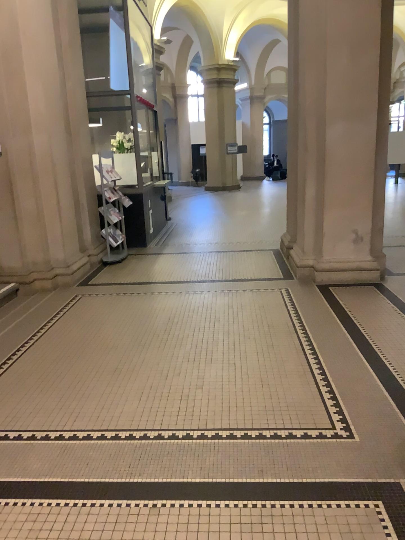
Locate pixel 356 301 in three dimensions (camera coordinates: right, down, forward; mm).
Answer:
(1524, 370, 4426)

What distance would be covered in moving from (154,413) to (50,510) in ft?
2.69

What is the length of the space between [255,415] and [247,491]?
61 centimetres

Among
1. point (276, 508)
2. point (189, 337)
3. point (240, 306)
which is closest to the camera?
point (276, 508)

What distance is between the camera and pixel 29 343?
377 centimetres

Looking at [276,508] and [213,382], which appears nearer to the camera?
[276,508]

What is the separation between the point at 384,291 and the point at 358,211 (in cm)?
91

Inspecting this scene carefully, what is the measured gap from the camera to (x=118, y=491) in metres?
2.07

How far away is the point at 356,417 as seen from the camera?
2.54 m

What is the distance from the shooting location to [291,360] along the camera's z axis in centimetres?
326

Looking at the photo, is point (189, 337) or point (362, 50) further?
point (362, 50)

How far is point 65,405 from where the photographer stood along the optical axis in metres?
2.80

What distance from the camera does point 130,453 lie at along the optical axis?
233 cm

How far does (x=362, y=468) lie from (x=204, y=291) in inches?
117

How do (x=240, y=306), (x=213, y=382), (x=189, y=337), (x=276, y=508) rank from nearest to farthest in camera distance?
(x=276, y=508) → (x=213, y=382) → (x=189, y=337) → (x=240, y=306)

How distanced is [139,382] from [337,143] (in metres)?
3.37

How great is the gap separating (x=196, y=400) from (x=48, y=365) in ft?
4.12

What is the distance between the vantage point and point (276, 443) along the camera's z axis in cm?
236

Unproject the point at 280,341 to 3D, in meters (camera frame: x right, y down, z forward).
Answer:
(0.63, 0.62, 3.59)

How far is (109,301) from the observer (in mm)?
4707

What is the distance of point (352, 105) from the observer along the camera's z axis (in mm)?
4730

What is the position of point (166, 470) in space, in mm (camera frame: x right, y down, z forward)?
(-170, 1004, 2189)

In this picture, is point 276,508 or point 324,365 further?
point 324,365
